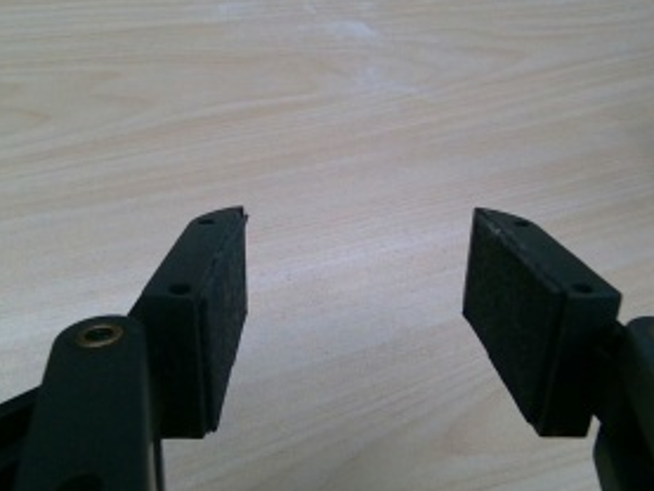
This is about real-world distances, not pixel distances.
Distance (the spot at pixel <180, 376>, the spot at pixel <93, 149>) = 152 mm
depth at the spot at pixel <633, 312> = 195 mm
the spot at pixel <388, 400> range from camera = 161 mm
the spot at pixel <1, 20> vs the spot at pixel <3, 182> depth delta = 49 mm
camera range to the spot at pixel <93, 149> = 201 mm
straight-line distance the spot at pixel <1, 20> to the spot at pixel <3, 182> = 100 mm
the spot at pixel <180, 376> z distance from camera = 79 mm
